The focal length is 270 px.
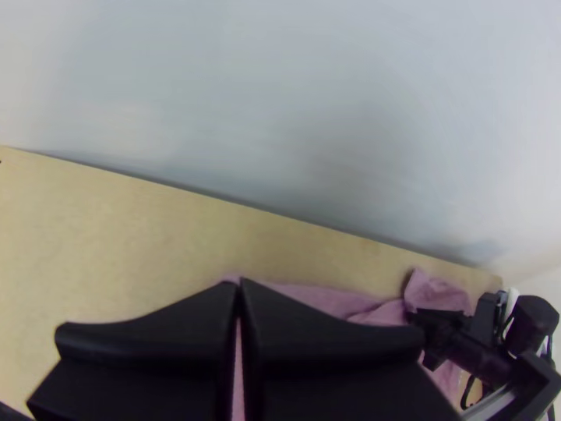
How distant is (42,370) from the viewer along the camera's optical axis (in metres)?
0.162

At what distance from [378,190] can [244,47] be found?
25.7 centimetres

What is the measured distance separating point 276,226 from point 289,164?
86mm

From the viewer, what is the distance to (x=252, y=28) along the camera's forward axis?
0.163 m

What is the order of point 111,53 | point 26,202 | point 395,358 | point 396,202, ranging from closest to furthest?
point 395,358, point 111,53, point 26,202, point 396,202

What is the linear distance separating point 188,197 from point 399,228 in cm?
35.5

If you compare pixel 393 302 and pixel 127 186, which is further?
pixel 393 302

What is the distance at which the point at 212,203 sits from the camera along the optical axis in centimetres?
32.5

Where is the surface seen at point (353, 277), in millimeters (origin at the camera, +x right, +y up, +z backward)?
(106, -95, -367)

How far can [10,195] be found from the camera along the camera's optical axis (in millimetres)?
211

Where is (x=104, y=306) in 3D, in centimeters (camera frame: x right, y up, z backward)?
(-18.2, -10.2, -22.6)

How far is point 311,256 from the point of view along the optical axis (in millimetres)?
352

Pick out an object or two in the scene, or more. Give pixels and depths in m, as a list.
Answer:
- shirt [334, 300]: 0.341 m

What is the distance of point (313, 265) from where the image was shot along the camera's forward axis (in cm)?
34.9

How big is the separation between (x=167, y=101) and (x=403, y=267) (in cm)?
42.1

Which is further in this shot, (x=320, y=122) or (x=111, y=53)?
(x=320, y=122)

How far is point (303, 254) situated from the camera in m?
0.349

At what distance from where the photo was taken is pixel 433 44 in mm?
160
